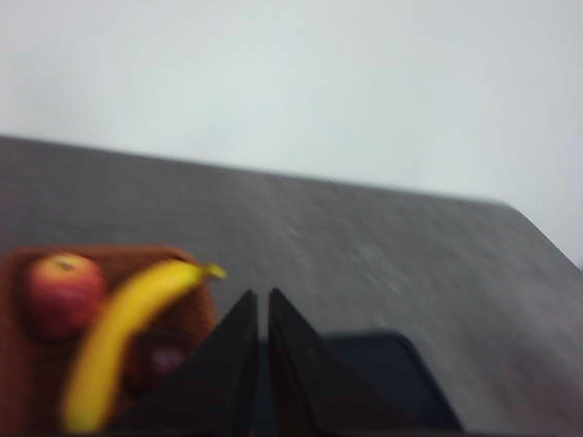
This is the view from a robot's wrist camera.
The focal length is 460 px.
The horizontal and vertical correction to target the woven wicker basket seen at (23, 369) is 20.8 centimeters left and 21.4 centimeters down.
The yellow banana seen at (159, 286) lies roughly 36.7 centimeters from the fingertips.
To be level with the red apple seen at (65, 283), the gripper must still advance 25.6 centimeters.
